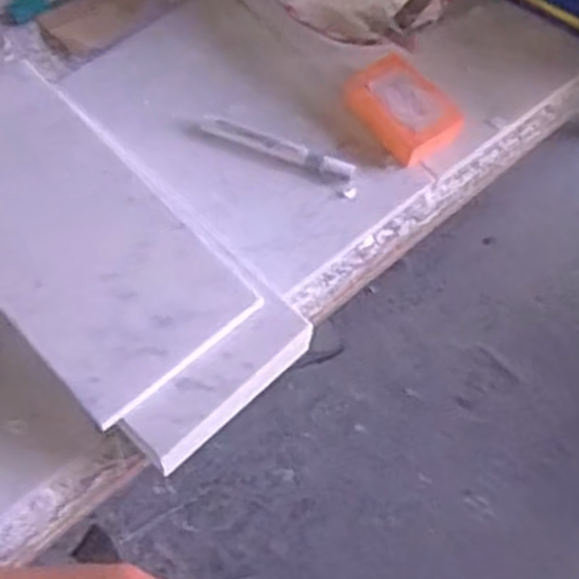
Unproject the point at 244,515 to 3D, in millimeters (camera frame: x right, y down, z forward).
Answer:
(-76, 382, 1395)

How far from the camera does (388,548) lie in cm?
136.0

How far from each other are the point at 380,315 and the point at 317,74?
0.86m

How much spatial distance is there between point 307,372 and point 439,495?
0.31 meters

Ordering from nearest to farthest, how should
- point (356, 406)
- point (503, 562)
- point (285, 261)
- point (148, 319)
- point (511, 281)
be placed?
point (148, 319) < point (285, 261) < point (503, 562) < point (356, 406) < point (511, 281)

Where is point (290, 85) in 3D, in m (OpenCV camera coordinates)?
(0.000, -0.192, 0.803)

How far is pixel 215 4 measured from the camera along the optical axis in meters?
0.84

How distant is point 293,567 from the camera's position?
1.35 m

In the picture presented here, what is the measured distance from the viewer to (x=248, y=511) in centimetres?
140.0

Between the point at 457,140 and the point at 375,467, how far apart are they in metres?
0.80

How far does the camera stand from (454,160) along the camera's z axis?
0.79m

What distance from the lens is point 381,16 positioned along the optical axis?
2.513 ft

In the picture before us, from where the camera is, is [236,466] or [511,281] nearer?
[236,466]

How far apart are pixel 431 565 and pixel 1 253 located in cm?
96.1

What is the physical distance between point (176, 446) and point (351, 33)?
41.1cm

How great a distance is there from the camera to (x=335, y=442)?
4.811 ft

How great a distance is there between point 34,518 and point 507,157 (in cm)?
52.1

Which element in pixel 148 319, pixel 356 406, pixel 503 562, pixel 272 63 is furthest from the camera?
pixel 356 406

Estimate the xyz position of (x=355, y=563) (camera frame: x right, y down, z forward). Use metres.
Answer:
(0.108, 0.447, 1.352)

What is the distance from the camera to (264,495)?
4.633ft

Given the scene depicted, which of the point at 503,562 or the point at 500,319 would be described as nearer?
the point at 503,562

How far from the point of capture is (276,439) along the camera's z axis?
1.46 meters

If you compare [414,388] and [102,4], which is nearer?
[102,4]
